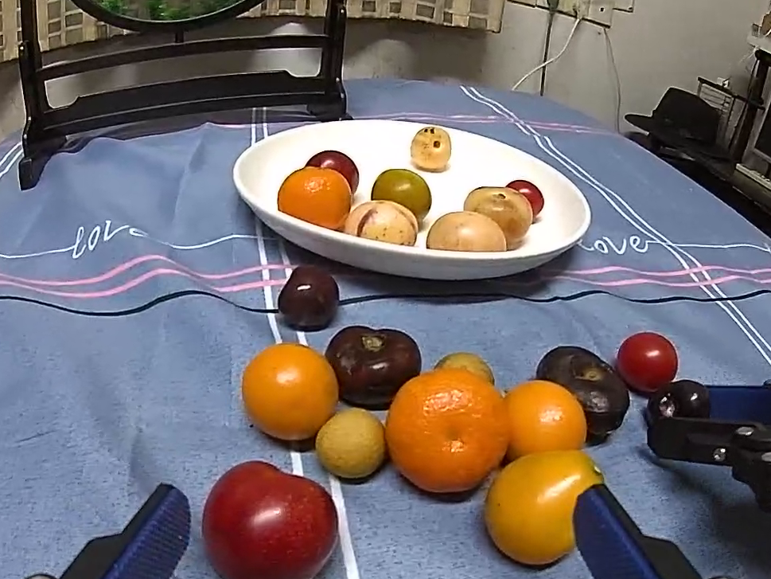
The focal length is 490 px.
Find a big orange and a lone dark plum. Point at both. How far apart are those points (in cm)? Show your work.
Big orange: pixel (447, 429), depth ≈ 16.1 cm
Lone dark plum: pixel (308, 297), depth ≈ 23.6 cm
Difference across the image ≈ 7.7 cm
Depth difference = 23.6 − 16.1 = 7.5 cm
Distance = √(difference across the image² + depth difference²) = √(7.7² + 7.5²) = 10.7 cm
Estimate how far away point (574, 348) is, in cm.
21.7
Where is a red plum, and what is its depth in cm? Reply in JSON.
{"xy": [270, 528], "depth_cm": 12.6}
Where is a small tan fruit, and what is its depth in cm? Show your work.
Location: (351, 443)
Edges: (313, 444), (386, 444)
Apparent span = 386 − 313 = 73 px
Physical span ≈ 2.6 cm
Depth = focal length × physical span / apparent span = 490 × 2.6 / 73 = 17.5 cm
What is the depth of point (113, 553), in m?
0.078
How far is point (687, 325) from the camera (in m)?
0.272
